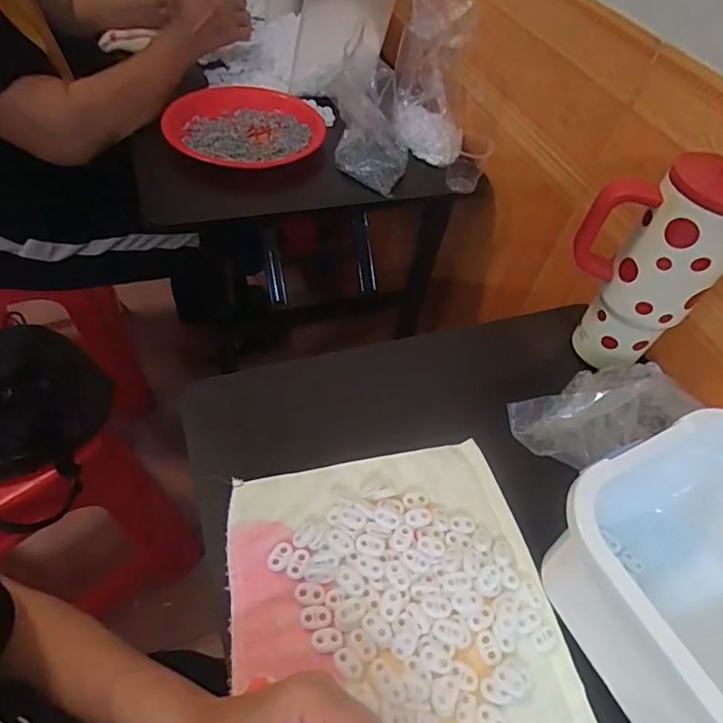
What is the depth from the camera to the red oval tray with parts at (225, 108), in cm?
79.7
